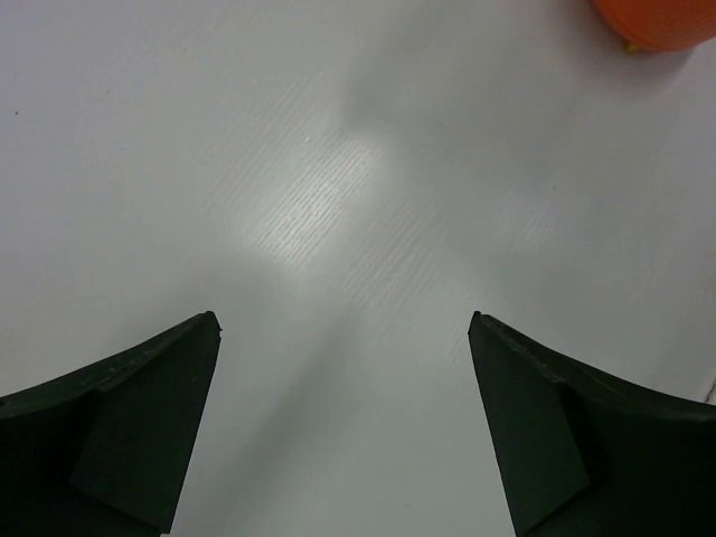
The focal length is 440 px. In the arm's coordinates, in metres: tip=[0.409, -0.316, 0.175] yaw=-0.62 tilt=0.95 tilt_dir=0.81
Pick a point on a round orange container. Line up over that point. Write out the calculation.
Round orange container: at (655, 25)
Going straight down, the gripper lands at: (305, 310)
Offset right in the image ≈ 0.260 m
Offset up in the image ≈ 0.214 m
Image right, in the arm's axes = (cos(yaw), sin(yaw)) = (cos(-0.62), sin(-0.62)) = (0.814, -0.581)
Image up, in the arm's axes = (-sin(yaw), cos(yaw)) = (0.581, 0.814)
Move = offset right × image right + offset up × image up = 0.260 × (0.814, -0.581) + 0.214 × (0.581, 0.814) = (0.336, 0.023) m
Target = tip + move = (0.409, -0.316) + (0.336, 0.023) = (0.745, -0.293) m
Distance to move = √(0.336² + 0.023²) = 0.337 m
Lined up before moving (within 0.02 m)? 0.337 ≥ 0.02, so no
